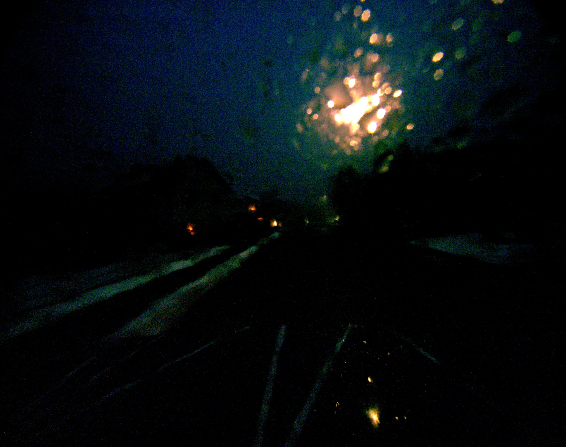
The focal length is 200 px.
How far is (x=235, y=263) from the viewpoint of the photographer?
789 centimetres

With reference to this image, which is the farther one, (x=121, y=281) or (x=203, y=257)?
(x=203, y=257)

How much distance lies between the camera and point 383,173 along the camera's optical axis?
2909cm

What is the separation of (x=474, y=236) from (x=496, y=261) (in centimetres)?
430

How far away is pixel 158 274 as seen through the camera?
6.28m

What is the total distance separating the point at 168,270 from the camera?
21.9 feet

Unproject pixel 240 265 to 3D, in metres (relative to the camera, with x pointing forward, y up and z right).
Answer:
(7.86, -1.57, -1.70)

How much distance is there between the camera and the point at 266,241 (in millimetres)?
16010

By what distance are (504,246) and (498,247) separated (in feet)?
0.77

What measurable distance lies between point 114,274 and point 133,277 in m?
2.72

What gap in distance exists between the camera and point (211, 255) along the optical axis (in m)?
9.84

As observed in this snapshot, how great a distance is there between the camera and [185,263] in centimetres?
793

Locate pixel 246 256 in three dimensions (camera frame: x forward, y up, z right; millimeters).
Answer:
(9620, -1493, -1835)

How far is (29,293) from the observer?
6.27m

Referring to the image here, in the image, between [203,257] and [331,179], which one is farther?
[331,179]

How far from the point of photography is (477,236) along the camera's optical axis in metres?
9.87

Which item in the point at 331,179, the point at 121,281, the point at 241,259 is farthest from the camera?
the point at 331,179

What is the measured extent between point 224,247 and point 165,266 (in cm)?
534

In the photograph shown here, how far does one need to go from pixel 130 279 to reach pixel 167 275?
3.05ft

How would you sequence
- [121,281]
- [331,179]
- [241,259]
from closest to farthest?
1. [121,281]
2. [241,259]
3. [331,179]

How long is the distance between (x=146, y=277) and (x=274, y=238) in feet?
43.9

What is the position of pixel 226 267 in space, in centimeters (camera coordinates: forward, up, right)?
(738, -154, -215)
